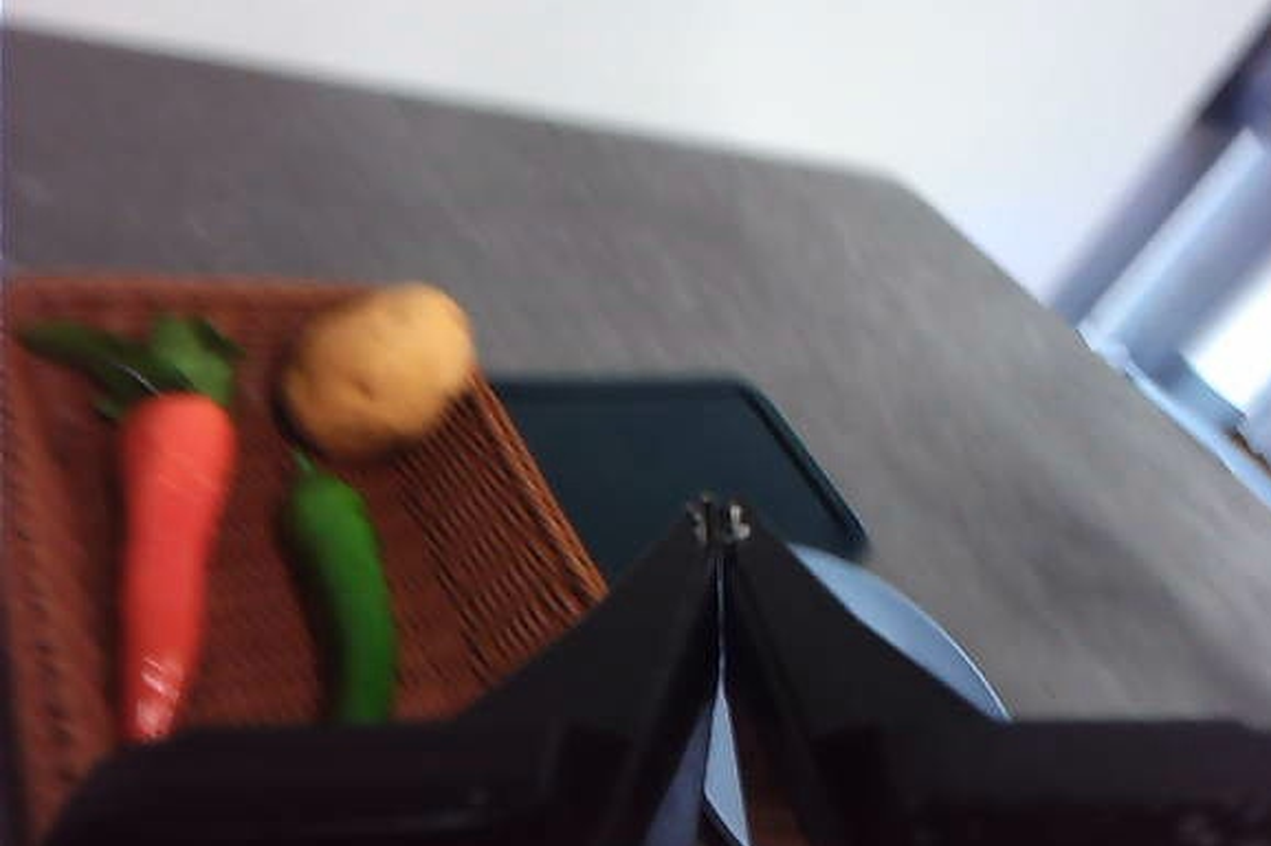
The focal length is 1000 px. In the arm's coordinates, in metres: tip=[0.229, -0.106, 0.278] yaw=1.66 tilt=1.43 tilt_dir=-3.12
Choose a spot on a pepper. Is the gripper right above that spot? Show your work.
Pepper: pixel (344, 587)
Going straight down, the gripper lands: below the picture
Offset right in the picture ≈ -0.051 m
Offset up in the picture ≈ 0.175 m
Picture right, in the arm's axes = (cos(yaw), sin(yaw)) = (cos(1.66), sin(1.66)) = (-0.089, 0.996)
Picture up, in the arm's axes = (-sin(yaw), cos(yaw)) = (-0.996, -0.089)
Move = offset right · picture right + offset up · picture up = -0.051 · (-0.089, 0.996) + 0.175 · (-0.996, -0.089) = (-0.170, -0.066) m
Target = tip + move = (0.229, -0.106) + (-0.170, -0.066) = (0.059, -0.172) m
Distance to move = √((-0.170)² + (-0.066)²) = 0.182 m
Lined up (within 0.02 m)? 0.182 ≥ 0.02, so no
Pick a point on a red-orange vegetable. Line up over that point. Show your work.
Red-orange vegetable: pixel (170, 539)
Going straight down, the gripper lands: below the picture
Offset right in the picture ≈ -0.111 m
Offset up in the picture ≈ 0.170 m
Picture right, in the arm's axes = (cos(yaw), sin(yaw)) = (cos(1.66), sin(1.66)) = (-0.089, 0.996)
Picture up, in the arm's axes = (-sin(yaw), cos(yaw)) = (-0.996, -0.089)
Move = offset right · picture right + offset up · picture up = -0.111 · (-0.089, 0.996) + 0.170 · (-0.996, -0.089) = (-0.159, -0.126) m
Target = tip + move = (0.229, -0.106) + (-0.159, -0.126) = (0.070, -0.232) m
Distance to move = √((-0.159)² + (-0.126)²) = 0.203 m
Lined up already (within 0.02 m)? 0.203 ≥ 0.02, so no
